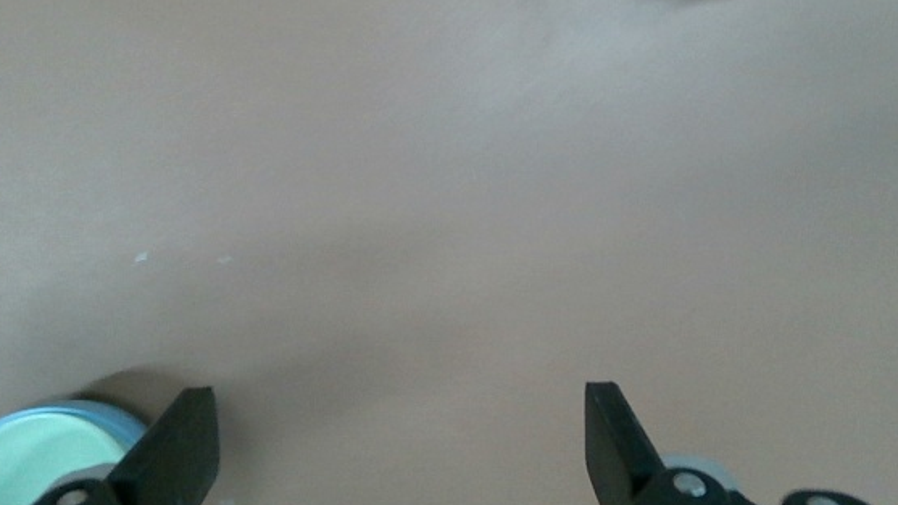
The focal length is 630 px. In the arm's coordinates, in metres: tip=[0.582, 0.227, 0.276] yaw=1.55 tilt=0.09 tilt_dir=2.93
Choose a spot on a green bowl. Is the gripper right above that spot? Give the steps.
Green bowl: at (15, 465)
Going straight down, the gripper lands at: (418, 244)
Error right in the picture ≈ -0.257 m
Error up in the picture ≈ -0.132 m
Picture right, in the arm's axes = (cos(yaw), sin(yaw)) = (cos(1.55), sin(1.55)) = (0.021, 1.000)
Picture up, in the arm's axes = (-sin(yaw), cos(yaw)) = (-1.000, 0.021)
Move = error right × picture right + error up × picture up = -0.257 × (0.021, 1.000) + (-0.132) × (-1.000, 0.021) = (0.127, -0.260) m
Target = tip + move = (0.582, 0.227) + (0.127, -0.260) = (0.709, -0.033) m
Distance to move = √(0.127² + (-0.260)²) = 0.289 m
Lined up (within 0.02 m)? 0.289 ≥ 0.02, so no
